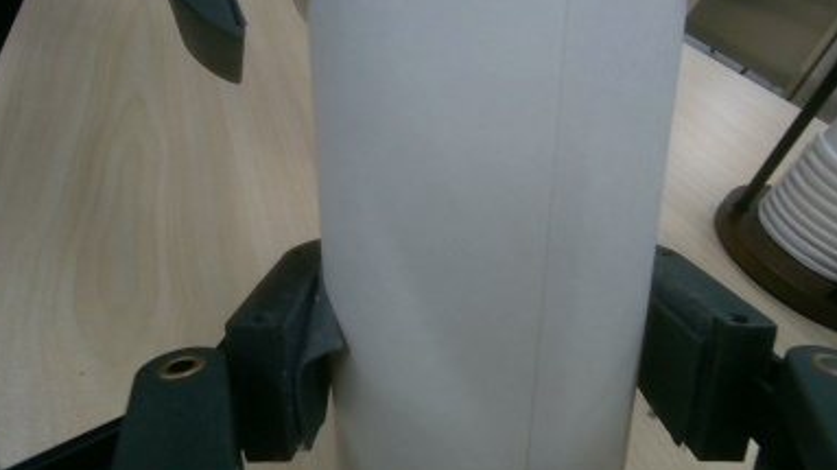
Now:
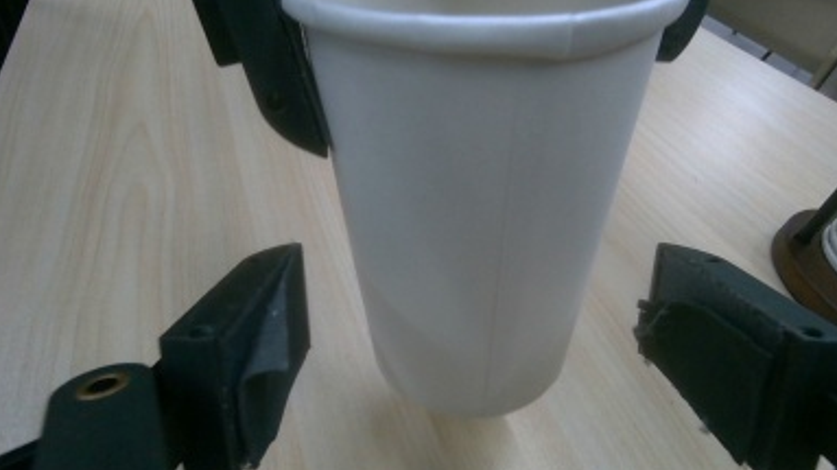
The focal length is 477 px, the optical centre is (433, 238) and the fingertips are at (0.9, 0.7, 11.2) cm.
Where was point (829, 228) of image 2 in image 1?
[763, 198]
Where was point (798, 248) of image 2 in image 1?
[737, 215]
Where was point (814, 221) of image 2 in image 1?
[749, 190]
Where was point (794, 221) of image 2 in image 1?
[734, 193]
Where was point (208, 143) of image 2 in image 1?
[201, 113]
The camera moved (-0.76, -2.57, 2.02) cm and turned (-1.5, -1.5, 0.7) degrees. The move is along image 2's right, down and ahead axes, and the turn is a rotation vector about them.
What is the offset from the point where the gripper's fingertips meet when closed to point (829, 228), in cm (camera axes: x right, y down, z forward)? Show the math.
Match in image 1: (763, 198)
Lens distortion: small
Without the rotation = (763, 198) rotated by (1.5, 1.5, -0.7) degrees = (782, 180)
Parallax in y = 180 - 228 = -48 px
Pixels from centre = 180 - 238 = -58 px
Depth = (focal length * move down - pixels from centre * move ahead) / parallax = (477 * (-2.57) - (-58) * 2.02) / (-48) = (-1225.89 - (-117.16)) / (-48) = -1108.73 / (-48) = 23.1 cm
Right of the camera ~ 19.4 cm
Down from the camera ~ -0.5 cm
From the fingertips = (right, down, depth) - fingertips = (19.4, -0.5, 23.1) - (0.9, 0.7, 11.2) = (18.5, -1.2, 11.9) cm
Between the fingers? no
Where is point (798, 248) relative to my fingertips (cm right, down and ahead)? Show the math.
Match in image 1: (737, 215)
Lens distortion: small
Without the rotation = (737, 215) rotated by (1.5, 1.5, -0.7) degrees = (755, 198)
Parallax in y = 198 - 248 = -50 px
Pixels from centre = 198 - 238 = -40 px
Depth = (focal length * move down - pixels from centre * move ahead) / parallax = (477 * (-2.57) - (-40) * 2.02) / (-50) = (-1225.89 - (-80.8)) / (-50) = -1145.09 / (-50) = 22.9 cm
Right of the camera ~ 17.7 cm
Down from the camera ~ 0.5 cm
From the fingertips = (right, down, depth) - fingertips = (17.7, 0.5, 22.9) - (0.9, 0.7, 11.2) = (16.8, -0.2, 11.7) cm
Between the fingers? no
